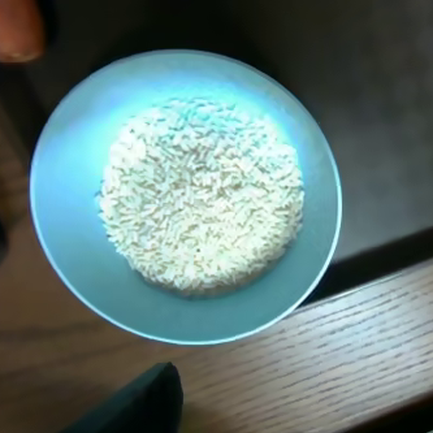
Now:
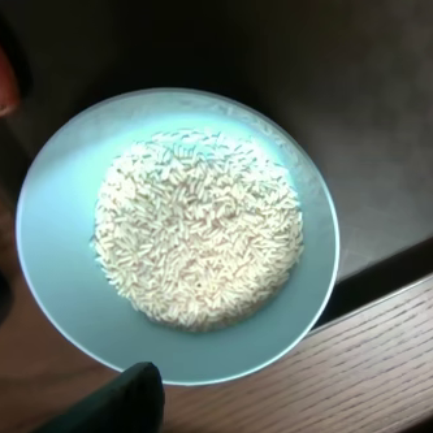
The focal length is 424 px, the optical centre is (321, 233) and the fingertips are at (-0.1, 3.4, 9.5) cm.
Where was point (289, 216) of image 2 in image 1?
[291, 194]
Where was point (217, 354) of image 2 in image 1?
[206, 319]
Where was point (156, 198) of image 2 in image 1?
[166, 161]
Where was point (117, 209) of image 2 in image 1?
[125, 168]
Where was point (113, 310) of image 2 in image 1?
[111, 266]
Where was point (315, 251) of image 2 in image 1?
[312, 230]
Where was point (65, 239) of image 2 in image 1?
[74, 192]
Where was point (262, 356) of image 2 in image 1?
[248, 325]
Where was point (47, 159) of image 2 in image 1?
[66, 110]
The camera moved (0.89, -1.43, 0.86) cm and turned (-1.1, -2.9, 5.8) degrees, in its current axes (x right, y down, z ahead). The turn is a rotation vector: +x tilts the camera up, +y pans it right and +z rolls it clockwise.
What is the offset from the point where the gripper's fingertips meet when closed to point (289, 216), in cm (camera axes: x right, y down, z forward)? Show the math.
Match in image 1: (291, 194)
Lens distortion: small
Without the rotation = (291, 194) rotated by (1.1, 2.9, -5.8) degrees = (308, 188)
Shift in y = 188 - 216 = -28 px
Pixels from centre = 188 - 233 = -45 px
Depth = (focal length * move down - pixels from centre * move ahead) / shift = (424 * (-1.43) - (-45) * 0.86) / (-28) = (-606.32 - (-38.7)) / (-28) = -567.62 / (-28) = 20.3 cm
Right of the camera = (x - centre x) * depth / focal length = (289 - 321) * 20.3 / 424 = -1.5 cm
Down from the camera = (y - centre y) * depth / focal length = (216 - 233) * 20.3 / 424 = -0.8 cm
From the fingertips = (right, down, depth) - fingertips = (-1.5, -0.8, 20.3) - (-0.1, 3.4, 9.5) = (-1.4, -4.2, 10.8) cm
If I closed now, would that point be between the fingertips? no
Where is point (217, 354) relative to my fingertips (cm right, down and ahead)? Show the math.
Match in image 1: (206, 319)
Lens distortion: small
Without the rotation = (206, 319) rotated by (1.1, 2.9, -5.8) degrees = (238, 320)
Shift in y = 320 - 354 = -34 px
Pixels from centre = 320 - 233 = 87 px
Depth = (focal length * move down - pixels from centre * move ahead) / shift = (424 * (-1.43) - 87 * 0.86) / (-34) = (-606.32 - 74.82) / (-34) = -681.14 / (-34) = 20.0 cm
Right of the camera = (x - centre x) * depth / focal length = (217 - 321) * 20.0 / 424 = -4.9 cm
Down from the camera = (y - centre y) * depth / focal length = (354 - 233) * 20.0 / 424 = 5.7 cm
From the fingertips = (right, down, depth) - fingertips = (-4.9, 5.7, 20.0) - (-0.1, 3.4, 9.5) = (-4.8, 2.3, 10.5) cm
If I closed now, would that point be between the fingertips? no
